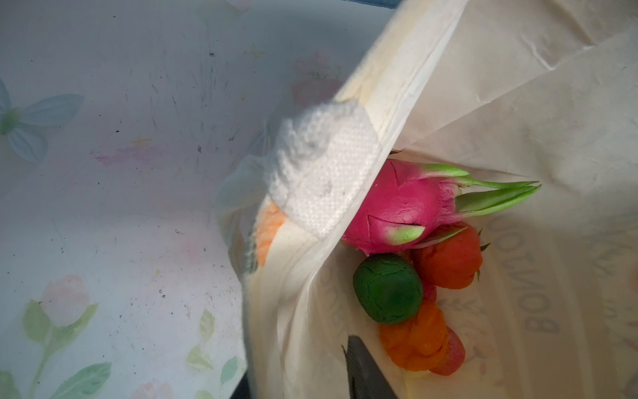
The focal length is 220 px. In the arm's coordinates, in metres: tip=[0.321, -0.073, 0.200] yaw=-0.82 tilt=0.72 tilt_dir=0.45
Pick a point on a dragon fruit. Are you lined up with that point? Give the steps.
Dragon fruit: at (415, 200)
Going straight down, the gripper lands at: (268, 296)
Error right in the picture ≈ 0.094 m
Error up in the picture ≈ 0.078 m
Picture right, in the arm's axes = (cos(yaw), sin(yaw)) = (cos(-0.82), sin(-0.82)) = (0.682, -0.731)
Picture up, in the arm's axes = (-sin(yaw), cos(yaw)) = (0.731, 0.682)
Move = error right * picture right + error up * picture up = 0.094 * (0.682, -0.731) + 0.078 * (0.731, 0.682) = (0.121, -0.016) m
New position = tip + move = (0.321, -0.073) + (0.121, -0.016) = (0.442, -0.089) m
Distance to move = sqrt(0.121^2 + (-0.016)^2) = 0.122 m
Lined up (within 0.02 m)? 0.122 >= 0.02, so no
